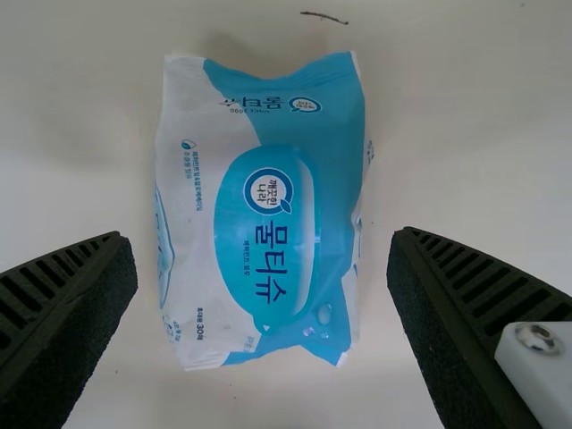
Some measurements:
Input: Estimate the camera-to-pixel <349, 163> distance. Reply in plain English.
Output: From where the picture was taken, pixel <349, 163> is about 12.8 cm away.
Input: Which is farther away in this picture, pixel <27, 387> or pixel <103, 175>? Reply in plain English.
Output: Checking pixel <27, 387> against pixel <103, 175>, the farther from the camera turns out to be pixel <103, 175>.
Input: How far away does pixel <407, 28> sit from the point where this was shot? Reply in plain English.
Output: The camera sees pixel <407, 28> at a depth of 16.1 cm.
